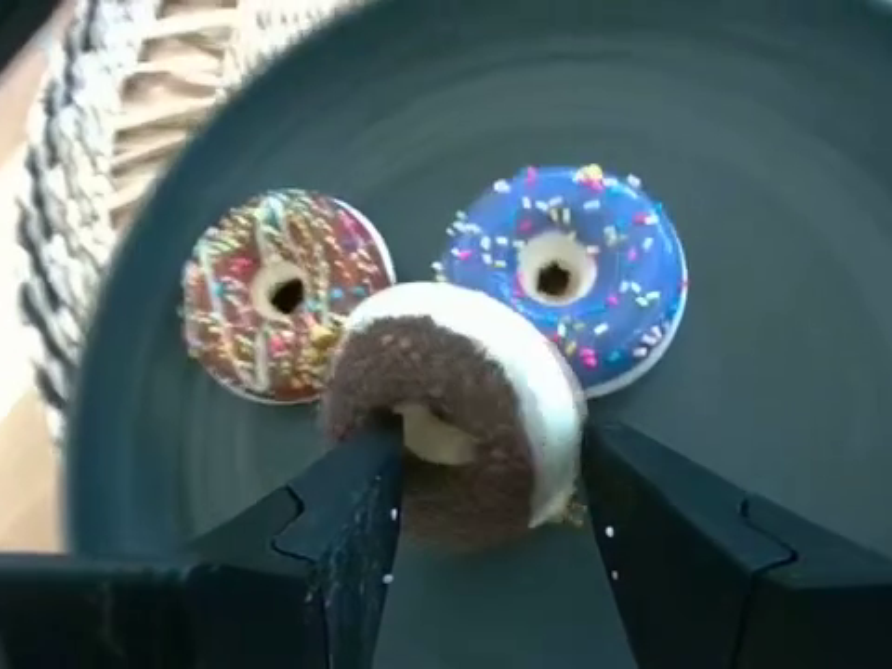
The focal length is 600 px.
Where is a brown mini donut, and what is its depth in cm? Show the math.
Location: (452, 432)
Edges: (368, 301), (546, 520)
Size in pixels = √((546 − 368)² + (520 − 301)²) = 282 px
Real size ≈ 4.8 cm
Distance from the camera = focal length × real size / size in pixels = 600 × 4.8 / 282 = 10.2 cm
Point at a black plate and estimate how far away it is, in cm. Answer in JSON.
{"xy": [796, 372], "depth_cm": 12.1}
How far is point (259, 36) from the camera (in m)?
0.186
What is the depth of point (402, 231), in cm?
14.4
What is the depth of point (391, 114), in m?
0.147
